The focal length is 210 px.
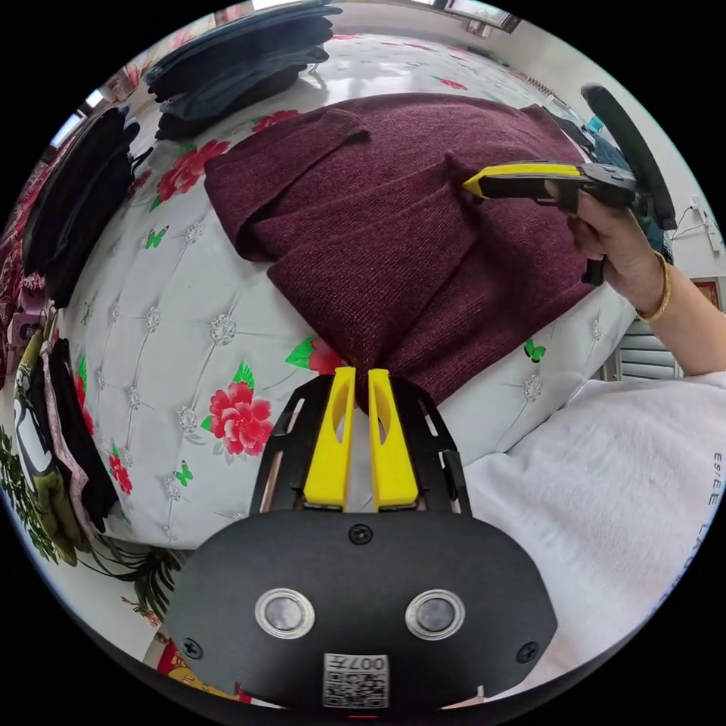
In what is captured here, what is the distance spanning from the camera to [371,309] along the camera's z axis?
0.499ft

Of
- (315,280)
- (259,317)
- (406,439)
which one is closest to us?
(406,439)

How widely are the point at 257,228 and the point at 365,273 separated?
0.109 meters

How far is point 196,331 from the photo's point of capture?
174 millimetres

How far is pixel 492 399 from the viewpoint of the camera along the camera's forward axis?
187 mm

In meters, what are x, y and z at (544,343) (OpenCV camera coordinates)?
(0.202, -0.028, 0.187)

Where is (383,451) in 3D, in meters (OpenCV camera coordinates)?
(0.007, 0.031, 0.076)

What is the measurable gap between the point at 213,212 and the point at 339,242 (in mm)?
171

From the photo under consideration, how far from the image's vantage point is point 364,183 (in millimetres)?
164

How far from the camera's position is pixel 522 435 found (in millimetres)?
192

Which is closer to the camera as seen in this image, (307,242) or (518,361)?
(307,242)

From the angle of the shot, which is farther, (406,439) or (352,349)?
(352,349)

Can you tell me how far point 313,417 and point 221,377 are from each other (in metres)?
0.148

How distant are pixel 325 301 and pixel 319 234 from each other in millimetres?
67

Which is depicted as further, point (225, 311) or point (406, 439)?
point (225, 311)

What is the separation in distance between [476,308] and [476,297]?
11 millimetres

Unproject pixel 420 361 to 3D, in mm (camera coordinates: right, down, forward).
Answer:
(46, -6, 172)

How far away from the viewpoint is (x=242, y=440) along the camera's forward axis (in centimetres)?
18.0

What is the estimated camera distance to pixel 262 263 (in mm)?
175

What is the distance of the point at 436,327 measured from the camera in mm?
174

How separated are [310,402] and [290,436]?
2.0 centimetres

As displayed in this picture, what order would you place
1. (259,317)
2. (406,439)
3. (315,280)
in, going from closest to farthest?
(406,439) < (315,280) < (259,317)

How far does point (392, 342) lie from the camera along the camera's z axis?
6.60 inches
